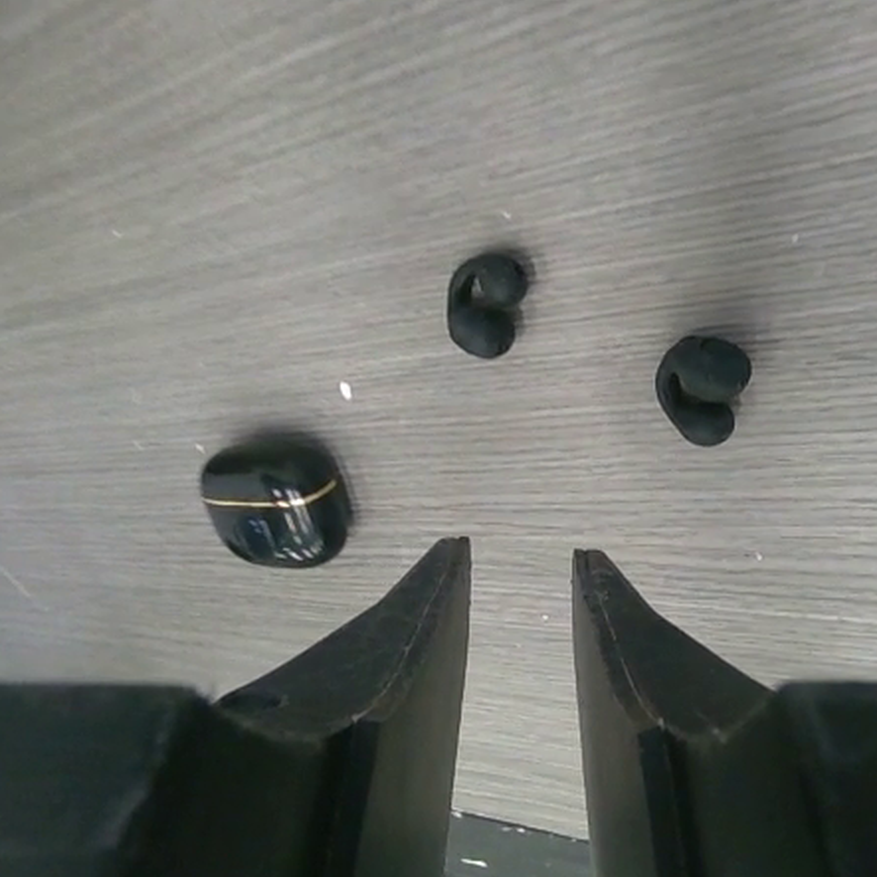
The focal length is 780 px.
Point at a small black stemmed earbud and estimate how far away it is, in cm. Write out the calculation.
Pixel: (701, 375)
Endpoints: (683, 436), (715, 340)
Size in the image = √((715 - 683)² + (436 - 340)²) = 101 px
Actual size ≈ 2.5 cm
Depth = focal length × actual size / size in the image = 780 × 2.5 / 101 = 19.3 cm
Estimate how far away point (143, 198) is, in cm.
24.1
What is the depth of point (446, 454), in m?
0.24
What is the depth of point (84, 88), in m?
0.23
